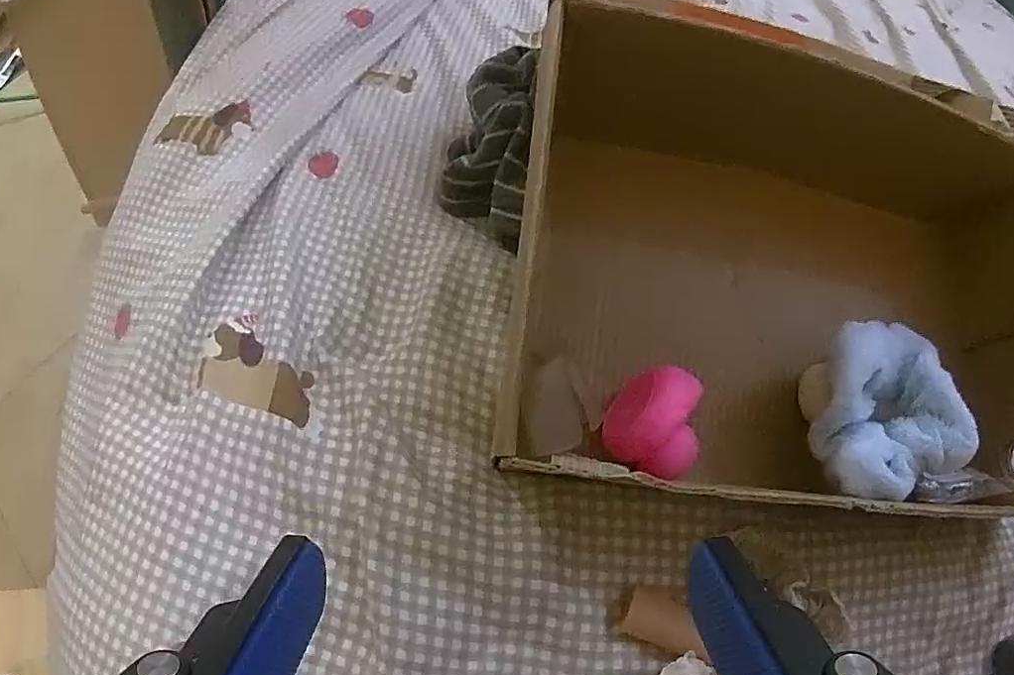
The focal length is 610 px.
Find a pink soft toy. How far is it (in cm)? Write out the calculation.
Pixel: (653, 418)
Endpoints: (639, 471), (671, 365)
Span in pixels = sqrt((671 - 639)**2 + (471 - 365)**2) = 111 px
True span ~ 4.7 cm
Distance from the camera = focal length * true span / span in pixels = 610 * 4.7 / 111 = 25.8 cm
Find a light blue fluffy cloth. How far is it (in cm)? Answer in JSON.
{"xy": [889, 415], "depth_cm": 24.2}
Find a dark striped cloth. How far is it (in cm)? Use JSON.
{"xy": [494, 147], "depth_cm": 32.3}
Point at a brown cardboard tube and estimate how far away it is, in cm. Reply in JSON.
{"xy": [653, 613], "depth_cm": 22.0}
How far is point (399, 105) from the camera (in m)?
0.404
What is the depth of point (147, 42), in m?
0.588
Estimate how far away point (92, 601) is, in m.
0.211
